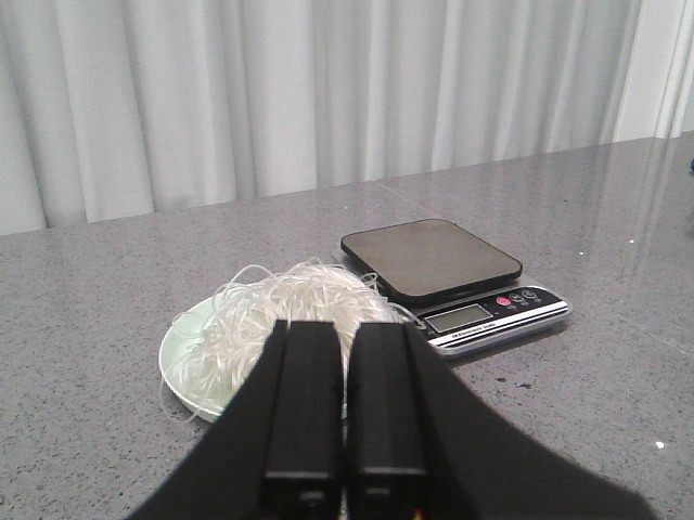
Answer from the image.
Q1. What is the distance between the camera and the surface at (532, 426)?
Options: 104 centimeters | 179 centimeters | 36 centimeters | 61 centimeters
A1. 36 centimeters

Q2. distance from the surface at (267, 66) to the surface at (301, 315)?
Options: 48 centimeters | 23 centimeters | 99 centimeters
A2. 48 centimeters

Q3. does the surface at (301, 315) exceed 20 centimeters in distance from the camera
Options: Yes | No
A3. Yes

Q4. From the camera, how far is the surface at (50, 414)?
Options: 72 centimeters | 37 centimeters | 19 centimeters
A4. 37 centimeters

